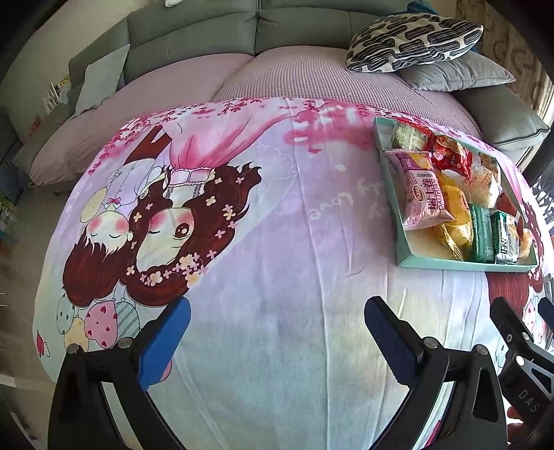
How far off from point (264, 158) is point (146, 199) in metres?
0.171

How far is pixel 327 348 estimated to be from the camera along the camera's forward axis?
0.528ft

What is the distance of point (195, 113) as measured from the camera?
34.6 cm

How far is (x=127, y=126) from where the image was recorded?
35.9 cm

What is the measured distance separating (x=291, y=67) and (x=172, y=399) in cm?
67.7

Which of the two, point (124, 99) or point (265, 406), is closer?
point (265, 406)

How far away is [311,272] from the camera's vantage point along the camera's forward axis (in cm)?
19.3

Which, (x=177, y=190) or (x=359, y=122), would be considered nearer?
(x=177, y=190)

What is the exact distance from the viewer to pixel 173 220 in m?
0.234

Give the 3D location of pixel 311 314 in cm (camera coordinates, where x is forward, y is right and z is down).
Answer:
(17.6, 3.1, 6.7)

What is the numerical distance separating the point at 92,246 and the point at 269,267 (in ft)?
0.839

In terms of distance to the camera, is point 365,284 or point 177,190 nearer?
point 365,284

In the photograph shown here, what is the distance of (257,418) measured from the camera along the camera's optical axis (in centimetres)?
13.5

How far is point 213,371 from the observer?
157mm

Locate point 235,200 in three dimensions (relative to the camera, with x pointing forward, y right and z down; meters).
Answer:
(0.238, -0.046, -0.043)

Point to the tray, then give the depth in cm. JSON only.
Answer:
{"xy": [450, 264], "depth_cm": 16.1}

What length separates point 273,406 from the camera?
140mm

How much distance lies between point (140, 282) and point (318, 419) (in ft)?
0.747
